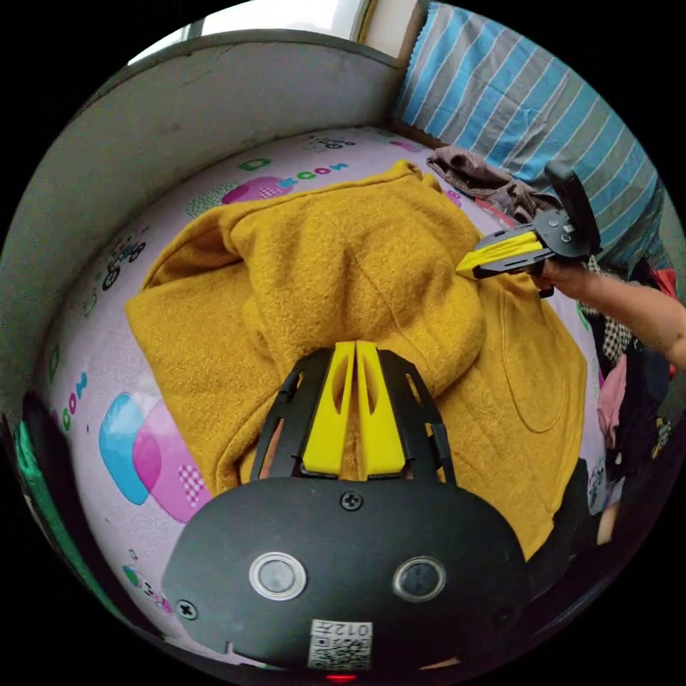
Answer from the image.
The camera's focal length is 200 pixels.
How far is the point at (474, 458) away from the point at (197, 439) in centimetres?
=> Straight line: 30.3 cm.
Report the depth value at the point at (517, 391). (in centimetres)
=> The point at (517, 391) sits about 23.4 cm away.
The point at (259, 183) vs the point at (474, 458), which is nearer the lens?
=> The closer one is the point at (474, 458).
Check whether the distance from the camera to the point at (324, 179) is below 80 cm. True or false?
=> true
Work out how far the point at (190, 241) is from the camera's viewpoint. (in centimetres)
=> 18.9 cm.
